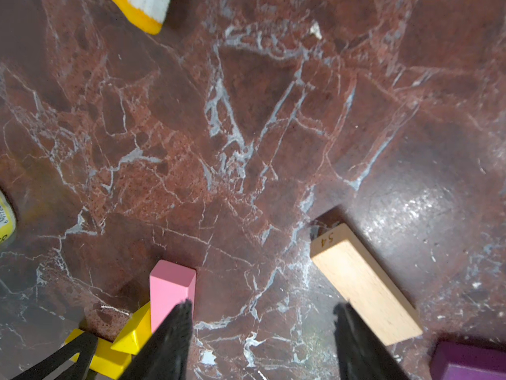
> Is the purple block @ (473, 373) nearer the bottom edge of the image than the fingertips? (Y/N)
Y
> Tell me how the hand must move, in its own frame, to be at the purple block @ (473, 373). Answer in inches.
4.9 inches right / 3.5 inches down / 1.1 inches forward
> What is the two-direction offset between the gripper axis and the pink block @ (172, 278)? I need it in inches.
2.5 inches left / 2.5 inches down
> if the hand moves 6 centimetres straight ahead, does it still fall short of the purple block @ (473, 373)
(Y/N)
N
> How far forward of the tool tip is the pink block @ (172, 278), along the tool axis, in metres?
0.069 metres
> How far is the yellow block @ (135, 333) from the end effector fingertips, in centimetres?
15.2 centimetres
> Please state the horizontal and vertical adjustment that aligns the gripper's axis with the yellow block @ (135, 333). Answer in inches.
3.7 inches left / 4.1 inches down
